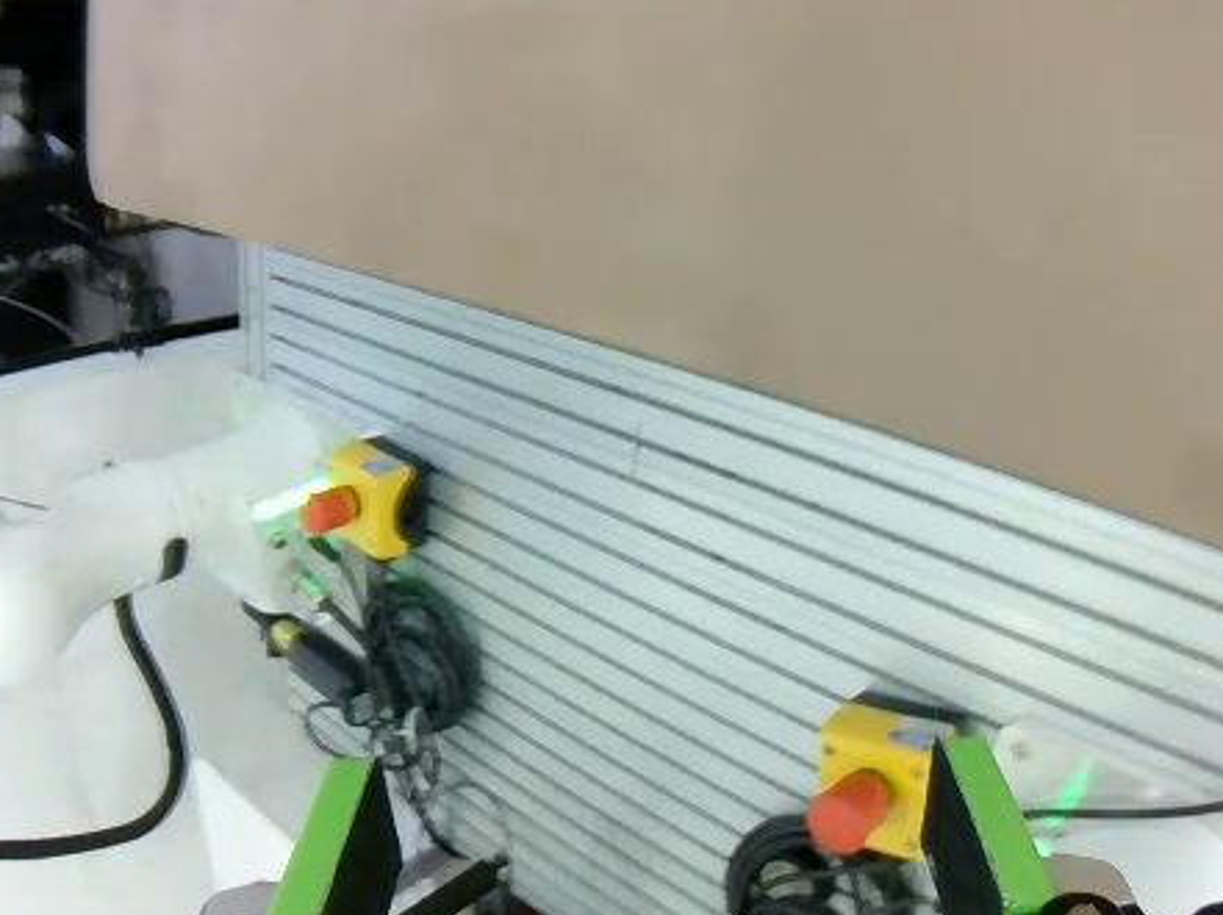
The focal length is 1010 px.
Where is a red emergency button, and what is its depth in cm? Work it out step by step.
Location: (844, 816)
Edges: (818, 843), (883, 778)
Size in the image = √((883 − 818)² + (843 − 778)²) = 92 px
Real size ≈ 5.2 cm
Depth = focal length × real size / size in the image = 1010 × 5.2 / 92 = 57.1 cm
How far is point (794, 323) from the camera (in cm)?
42.6
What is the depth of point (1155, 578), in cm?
48.1
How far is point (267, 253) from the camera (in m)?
0.92
